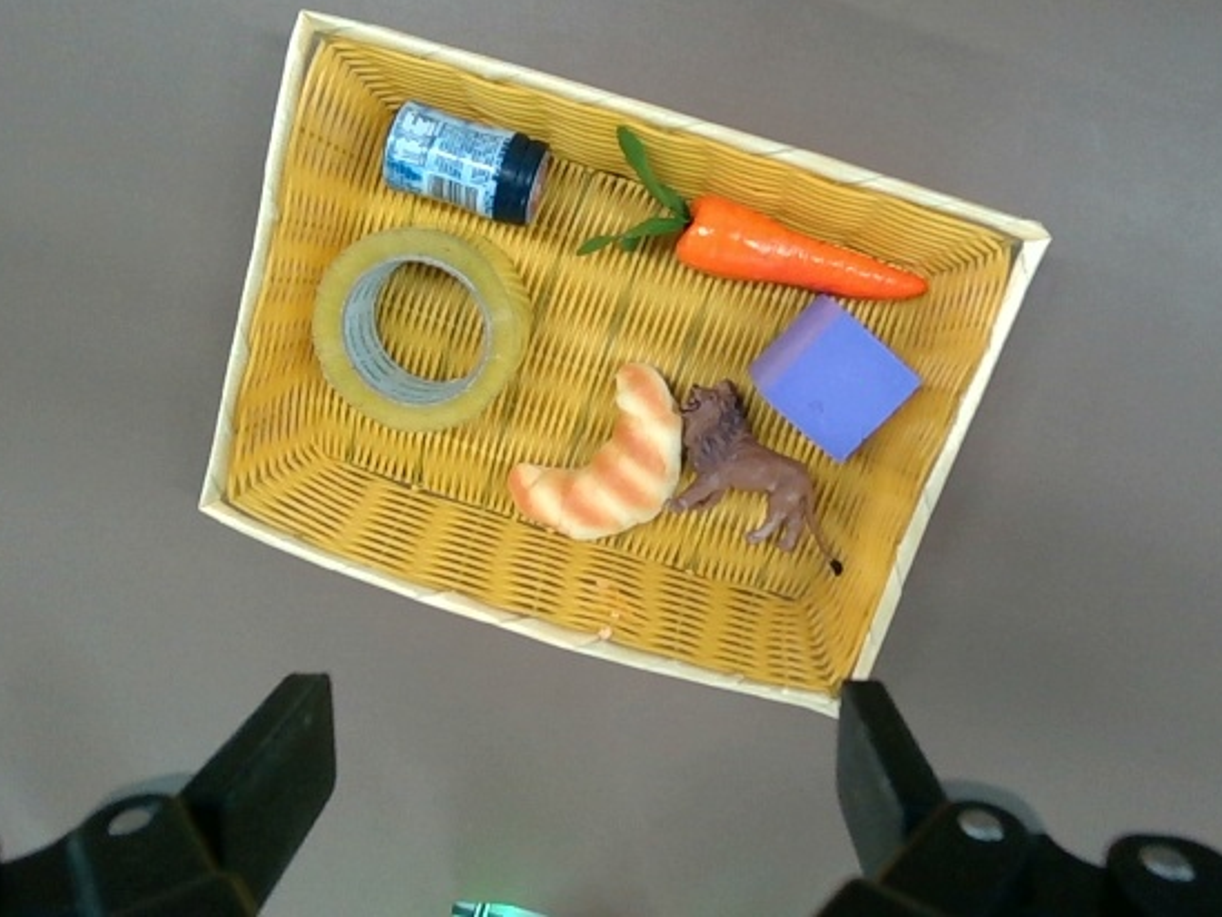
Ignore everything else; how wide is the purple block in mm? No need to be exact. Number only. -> 74
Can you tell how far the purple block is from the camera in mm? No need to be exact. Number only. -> 450
